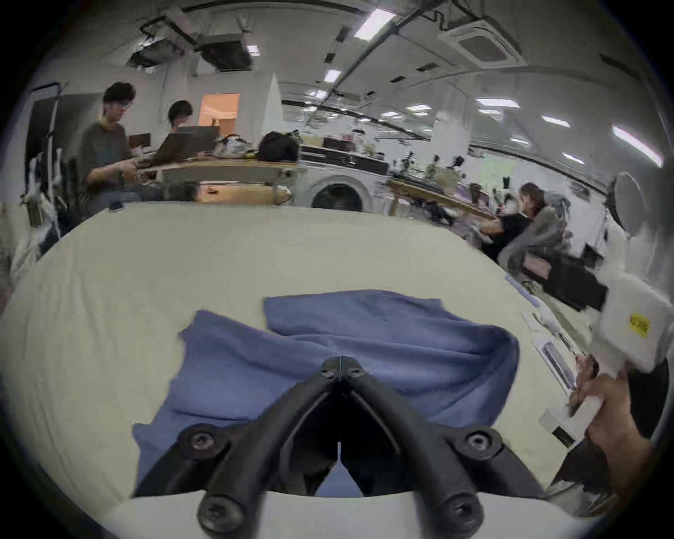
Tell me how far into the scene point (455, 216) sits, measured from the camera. 376.3 centimeters.
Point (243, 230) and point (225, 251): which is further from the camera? Point (243, 230).
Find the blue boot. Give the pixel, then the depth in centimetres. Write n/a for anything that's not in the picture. n/a
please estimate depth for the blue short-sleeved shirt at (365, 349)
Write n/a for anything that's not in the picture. 24.3 centimeters.
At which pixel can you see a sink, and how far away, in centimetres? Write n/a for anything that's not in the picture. n/a
